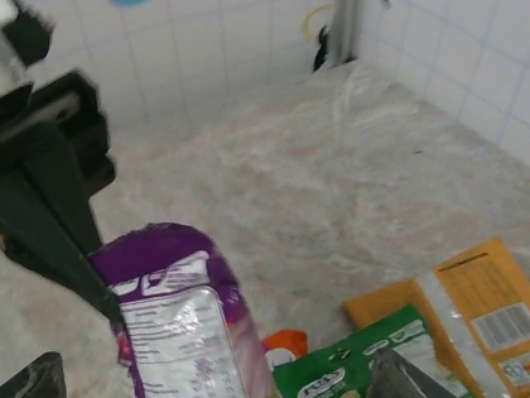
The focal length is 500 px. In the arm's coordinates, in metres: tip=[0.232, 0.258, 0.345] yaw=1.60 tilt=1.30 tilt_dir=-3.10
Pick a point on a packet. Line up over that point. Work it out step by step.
Packet: pixel (192, 387)
Going straight down, the gripper lands: below the picture
Offset right in the picture ≈ -0.013 m
Offset up in the picture ≈ 0.032 m
Picture right, in the arm's axes = (cos(yaw), sin(yaw)) = (cos(1.60), sin(1.60)) = (-0.029, 1.000)
Picture up, in the arm's axes = (-sin(yaw), cos(yaw)) = (-1.000, -0.029)
Move = offset right * picture right + offset up * picture up = -0.013 * (-0.029, 1.000) + 0.032 * (-1.000, -0.029) = (-0.032, -0.014) m
New position = tip + move = (0.232, 0.258) + (-0.032, -0.014) = (0.200, 0.244) m
Distance to move = sqrt((-0.032)^2 + (-0.014)^2) = 0.035 m
Lined up already (within 0.02 m)? 0.035 >= 0.02, so no
